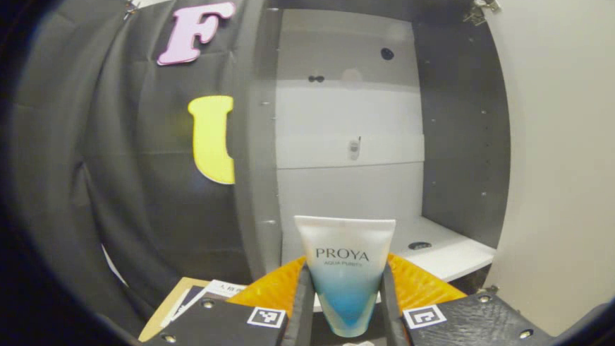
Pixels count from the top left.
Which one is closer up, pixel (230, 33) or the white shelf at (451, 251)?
The white shelf at (451, 251)
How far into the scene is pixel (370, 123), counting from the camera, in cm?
50.7 centimeters
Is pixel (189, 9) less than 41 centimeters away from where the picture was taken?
No
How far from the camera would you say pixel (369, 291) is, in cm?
11.4 centimeters
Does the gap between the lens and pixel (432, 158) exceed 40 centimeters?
Yes
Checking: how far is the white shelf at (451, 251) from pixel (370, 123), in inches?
14.7 inches
